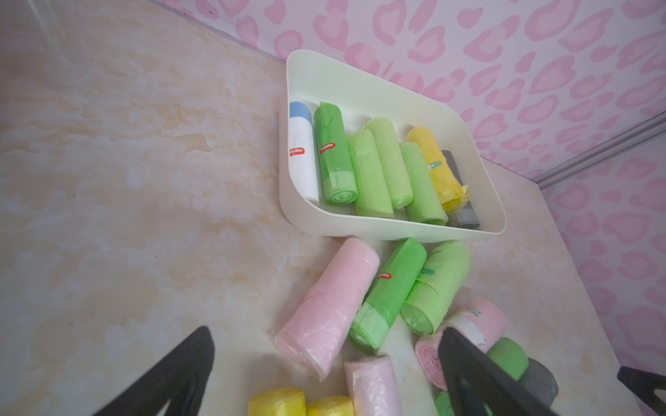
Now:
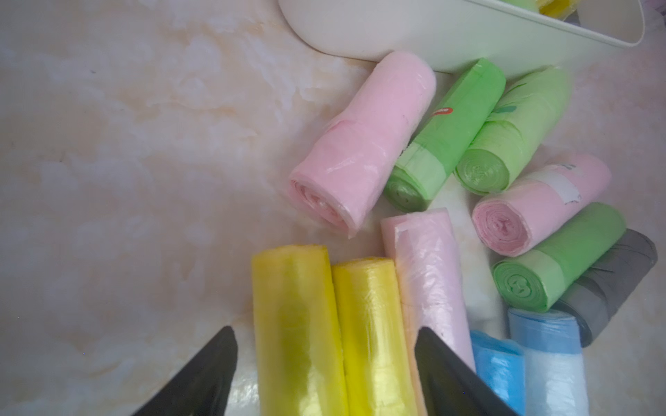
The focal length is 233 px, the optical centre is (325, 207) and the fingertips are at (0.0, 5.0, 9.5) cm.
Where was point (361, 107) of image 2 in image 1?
[330, 281]
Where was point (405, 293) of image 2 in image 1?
out of view
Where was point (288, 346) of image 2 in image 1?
out of view
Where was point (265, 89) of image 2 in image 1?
[267, 260]
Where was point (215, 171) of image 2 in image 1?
[226, 326]
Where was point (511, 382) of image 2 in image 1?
out of view
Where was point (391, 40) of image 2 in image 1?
[351, 231]
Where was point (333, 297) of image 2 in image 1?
out of view
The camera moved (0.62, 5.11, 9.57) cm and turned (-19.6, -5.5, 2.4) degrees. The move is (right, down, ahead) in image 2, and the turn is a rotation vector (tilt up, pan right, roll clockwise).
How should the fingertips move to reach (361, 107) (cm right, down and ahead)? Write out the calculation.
Match in image 1: (330, 281)
Lens distortion: small, but non-square pixels can throw off triangulation
Estimated depth: about 16.0 cm
Right of the camera: about 2.4 cm
Down from the camera: about -6.4 cm
Offset = (right, down, depth) - fingertips = (2.4, -6.4, 16.0) - (0.0, 5.0, 9.5) = (2.4, -11.4, 6.5) cm
Would the fingertips close on that exact spot? no
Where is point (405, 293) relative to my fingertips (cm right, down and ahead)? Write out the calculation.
Match in image 1: out of view, so can't triangulate
Estimated depth: about 15.4 cm
Right of the camera: about 5.3 cm
Down from the camera: about 5.4 cm
Offset = (right, down, depth) - fingertips = (5.3, 5.4, 15.4) - (0.0, 5.0, 9.5) = (5.3, 0.4, 5.9) cm
Would the fingertips close on that exact spot? no
